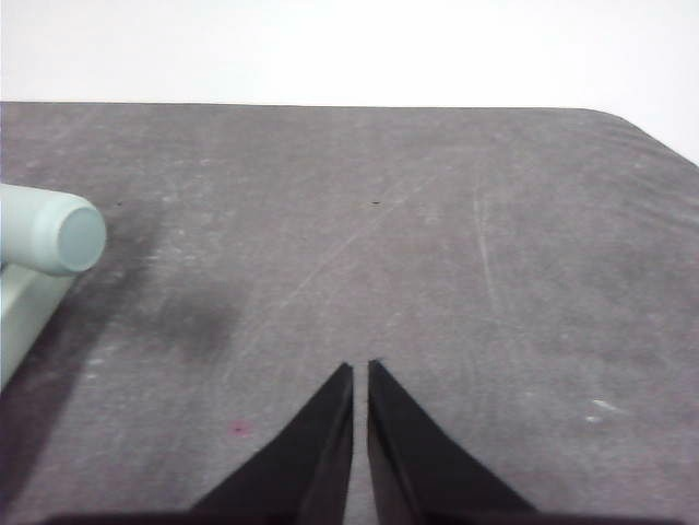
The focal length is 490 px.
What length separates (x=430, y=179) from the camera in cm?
49.4

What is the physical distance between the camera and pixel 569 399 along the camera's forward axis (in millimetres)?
268

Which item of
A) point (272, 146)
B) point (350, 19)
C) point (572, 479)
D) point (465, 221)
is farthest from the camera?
point (350, 19)

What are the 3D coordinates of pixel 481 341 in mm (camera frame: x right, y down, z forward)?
(75, 50, 302)

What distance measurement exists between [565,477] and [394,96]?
1.819 ft

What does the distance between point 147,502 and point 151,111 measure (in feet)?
1.777

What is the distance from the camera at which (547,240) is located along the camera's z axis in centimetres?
40.6

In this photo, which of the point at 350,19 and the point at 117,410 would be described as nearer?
the point at 117,410

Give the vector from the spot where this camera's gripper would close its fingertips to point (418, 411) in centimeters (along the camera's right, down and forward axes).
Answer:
(1.1, -0.1, -2.9)

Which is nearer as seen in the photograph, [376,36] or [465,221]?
[465,221]

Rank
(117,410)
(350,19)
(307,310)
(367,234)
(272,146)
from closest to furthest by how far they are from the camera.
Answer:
(117,410)
(307,310)
(367,234)
(272,146)
(350,19)

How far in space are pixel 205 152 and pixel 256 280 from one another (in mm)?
241

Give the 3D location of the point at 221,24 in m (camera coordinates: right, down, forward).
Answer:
(-0.171, -0.295, 0.617)

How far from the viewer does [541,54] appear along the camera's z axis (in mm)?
656

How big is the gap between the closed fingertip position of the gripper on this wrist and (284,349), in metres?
0.175

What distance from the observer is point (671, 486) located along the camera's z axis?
0.227 metres

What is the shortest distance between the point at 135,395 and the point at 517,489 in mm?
194

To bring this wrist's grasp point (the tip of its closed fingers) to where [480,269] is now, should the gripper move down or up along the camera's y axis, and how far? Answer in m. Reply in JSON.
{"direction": "up", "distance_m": 0.023}

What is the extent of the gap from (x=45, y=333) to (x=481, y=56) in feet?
1.936

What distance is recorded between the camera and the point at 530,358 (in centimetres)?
29.2

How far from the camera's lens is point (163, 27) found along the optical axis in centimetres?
61.6

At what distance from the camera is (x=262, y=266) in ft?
1.178

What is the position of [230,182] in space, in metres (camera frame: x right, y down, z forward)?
(-0.122, -0.075, 0.471)

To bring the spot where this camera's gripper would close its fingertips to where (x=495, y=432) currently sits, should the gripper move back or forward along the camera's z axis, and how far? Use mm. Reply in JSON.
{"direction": "forward", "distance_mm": 125}

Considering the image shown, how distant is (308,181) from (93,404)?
286 mm

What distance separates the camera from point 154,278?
343mm

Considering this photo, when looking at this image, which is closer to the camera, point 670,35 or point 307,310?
point 307,310
